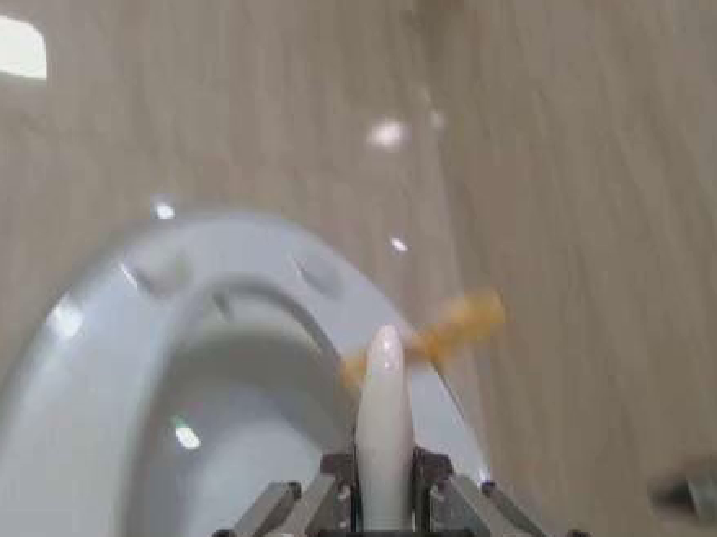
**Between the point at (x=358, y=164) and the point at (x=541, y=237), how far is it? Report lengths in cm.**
33.0

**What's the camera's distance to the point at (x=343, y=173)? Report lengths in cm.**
93.3

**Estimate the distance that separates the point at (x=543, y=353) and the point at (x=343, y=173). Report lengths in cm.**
40.0

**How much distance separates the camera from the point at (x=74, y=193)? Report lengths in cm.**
71.7

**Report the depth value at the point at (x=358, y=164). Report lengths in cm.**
95.8

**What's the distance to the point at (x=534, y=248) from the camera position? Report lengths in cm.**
84.3

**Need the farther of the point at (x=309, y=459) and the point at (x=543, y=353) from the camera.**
point at (x=543, y=353)

